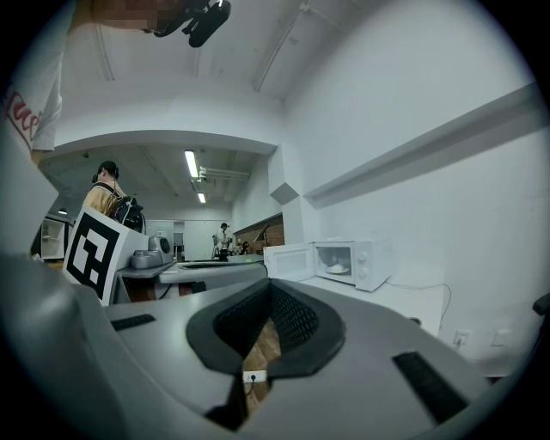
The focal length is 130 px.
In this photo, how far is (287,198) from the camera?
1.522 metres

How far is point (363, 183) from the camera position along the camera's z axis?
881 mm

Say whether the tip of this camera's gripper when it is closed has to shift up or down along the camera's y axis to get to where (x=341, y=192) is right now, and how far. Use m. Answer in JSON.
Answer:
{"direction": "up", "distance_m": 0.258}

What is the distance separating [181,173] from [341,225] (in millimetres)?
5032

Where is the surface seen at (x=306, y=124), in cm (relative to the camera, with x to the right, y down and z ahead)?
(36.1, -101.8, 124.5)

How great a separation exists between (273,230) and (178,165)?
12.239 ft

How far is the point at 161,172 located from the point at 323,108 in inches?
202.60

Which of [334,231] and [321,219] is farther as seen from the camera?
[321,219]

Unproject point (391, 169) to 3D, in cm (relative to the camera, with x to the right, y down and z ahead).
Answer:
(79.4, -31.2, 67.2)

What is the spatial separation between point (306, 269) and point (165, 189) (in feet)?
22.314

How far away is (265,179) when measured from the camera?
99.71 inches

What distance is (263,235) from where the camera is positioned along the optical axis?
1732mm

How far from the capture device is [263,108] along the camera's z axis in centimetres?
151.4

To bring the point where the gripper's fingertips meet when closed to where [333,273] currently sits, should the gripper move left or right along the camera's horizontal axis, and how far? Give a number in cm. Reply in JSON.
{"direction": "right", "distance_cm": 39.0}

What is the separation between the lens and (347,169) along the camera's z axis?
33.17 inches

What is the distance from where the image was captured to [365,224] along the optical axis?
0.865m

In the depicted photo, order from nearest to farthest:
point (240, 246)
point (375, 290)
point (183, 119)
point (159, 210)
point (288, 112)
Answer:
point (375, 290) < point (183, 119) < point (288, 112) < point (240, 246) < point (159, 210)

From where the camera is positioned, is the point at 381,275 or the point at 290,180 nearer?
the point at 381,275

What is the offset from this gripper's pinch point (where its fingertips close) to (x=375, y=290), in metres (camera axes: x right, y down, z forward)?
(0.511, 0.321, 0.389)

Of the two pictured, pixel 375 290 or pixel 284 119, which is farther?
pixel 284 119

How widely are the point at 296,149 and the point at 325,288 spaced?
1428mm

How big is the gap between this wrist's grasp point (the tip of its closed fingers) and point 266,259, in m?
0.703

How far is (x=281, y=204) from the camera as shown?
66.80 inches

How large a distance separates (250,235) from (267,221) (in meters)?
1.227

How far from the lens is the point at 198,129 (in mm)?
1095

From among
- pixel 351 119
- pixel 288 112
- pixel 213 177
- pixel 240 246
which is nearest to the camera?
pixel 351 119

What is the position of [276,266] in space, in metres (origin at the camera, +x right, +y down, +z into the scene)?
(0.016, 0.322, 0.786)
